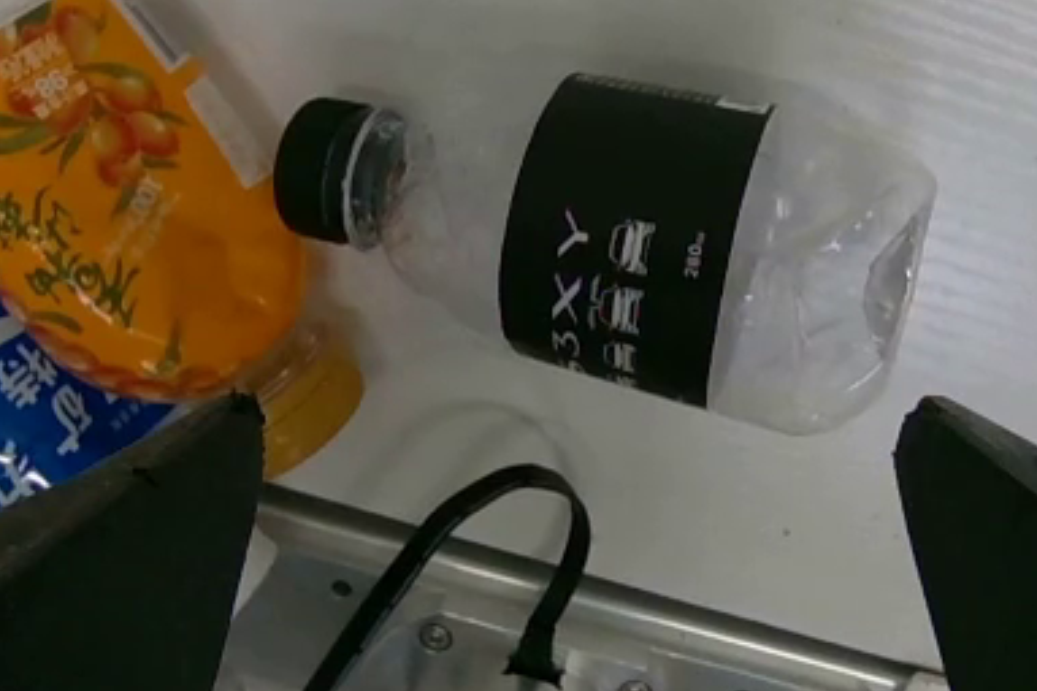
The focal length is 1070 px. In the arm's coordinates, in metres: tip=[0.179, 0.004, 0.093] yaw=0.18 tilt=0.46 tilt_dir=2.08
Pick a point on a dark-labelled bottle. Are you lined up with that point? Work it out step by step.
Dark-labelled bottle: at (645, 253)
Spot straight below the gripper: (625, 265)
Error right in the image ≈ 0.004 m
Error up in the image ≈ 0.002 m
Image right, in the arm's axes = (cos(yaw), sin(yaw)) = (cos(0.18), sin(0.18)) = (0.984, 0.179)
Image up, in the arm's axes = (-sin(yaw), cos(yaw)) = (-0.179, 0.984)
Move = error right × image right + error up × image up = 0.004 × (0.984, 0.179) + 0.002 × (-0.179, 0.984) = (0.004, 0.003) m
Goal = tip + move = (0.179, 0.004) + (0.004, 0.003) = (0.183, 0.007) m
Length of the move = √(0.004² + 0.003²) = 0.005 m
Lined up (within 0.02 m)? 0.005 < 0.02, so yes
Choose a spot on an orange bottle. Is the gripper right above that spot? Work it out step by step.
Orange bottle: at (101, 212)
Spot straight below the gripper: (625, 265)
Error right in the image ≈ -0.109 m
Error up in the image ≈ 0.002 m
Image right, in the arm's axes = (cos(yaw), sin(yaw)) = (cos(0.18), sin(0.18)) = (0.984, 0.179)
Image up, in the arm's axes = (-sin(yaw), cos(yaw)) = (-0.179, 0.984)
Move = error right × image right + error up × image up = -0.109 × (0.984, 0.179) + 0.002 × (-0.179, 0.984) = (-0.108, -0.018) m
Goal = tip + move = (0.179, 0.004) + (-0.108, -0.018) = (0.071, -0.014) m
Length of the move = √((-0.108)² + (-0.018)²) = 0.109 m
Lined up (within 0.02 m)? 0.109 ≥ 0.02, so no
